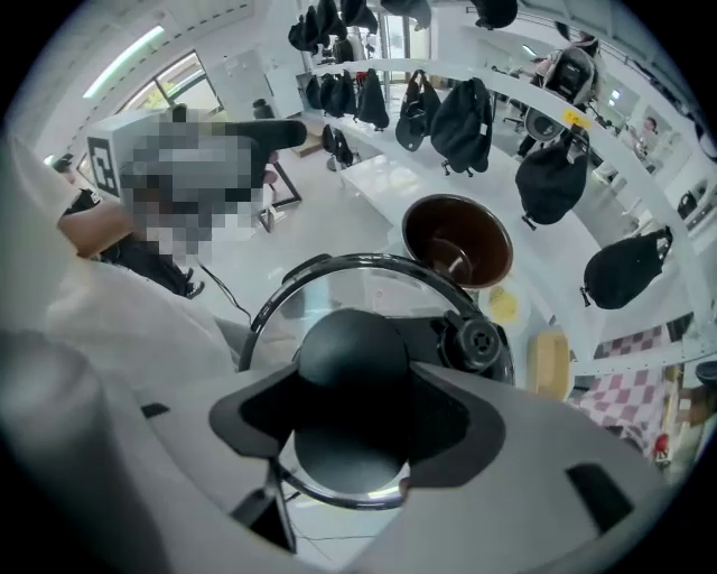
depth at the round black knob at x=348, y=353 ... 0.092 meters
depth at point x=361, y=200 ... 1.468 meters
depth at point x=243, y=264 ... 1.336 meters
